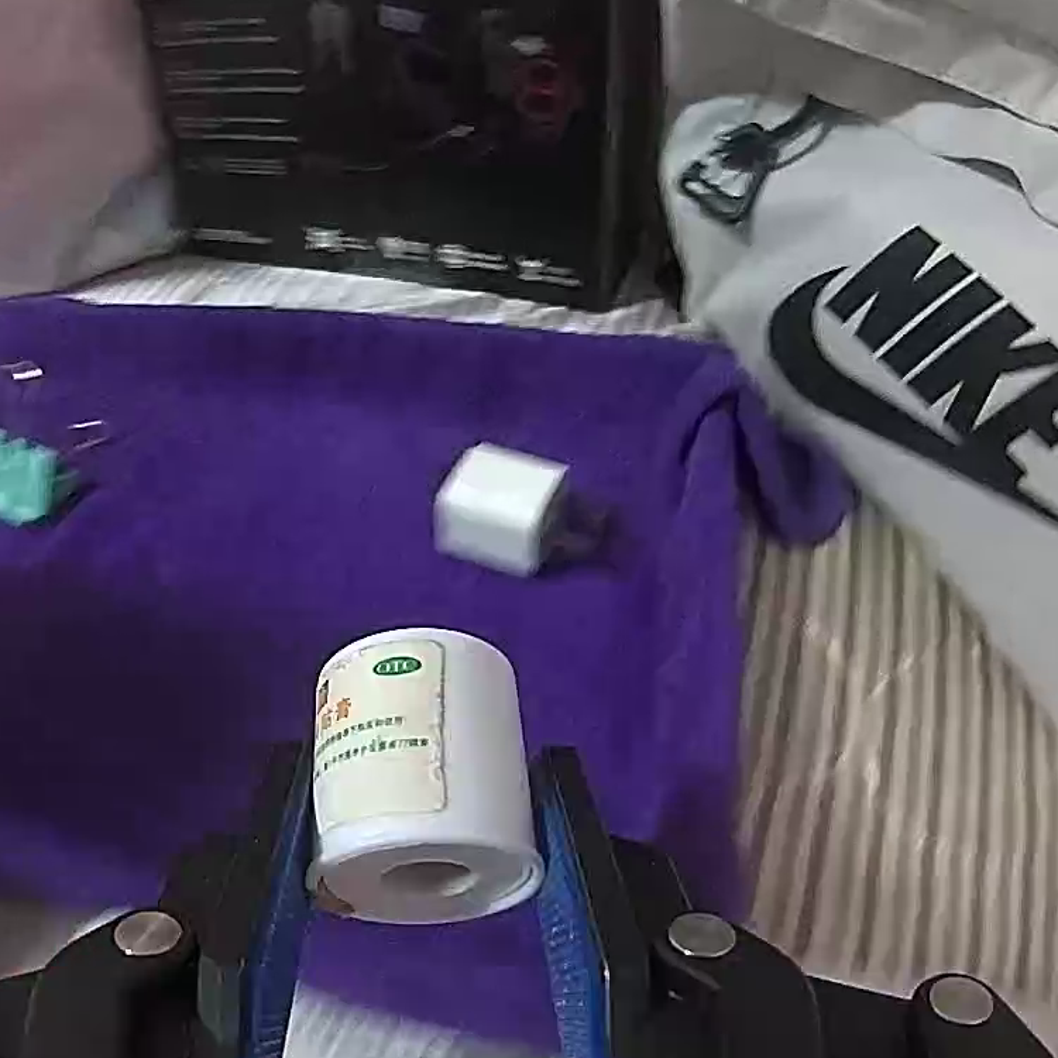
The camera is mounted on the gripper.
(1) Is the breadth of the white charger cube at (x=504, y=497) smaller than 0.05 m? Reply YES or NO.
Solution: YES.
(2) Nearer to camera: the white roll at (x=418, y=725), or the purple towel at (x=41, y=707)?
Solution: The white roll.
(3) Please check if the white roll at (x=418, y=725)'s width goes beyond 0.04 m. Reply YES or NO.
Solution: NO.
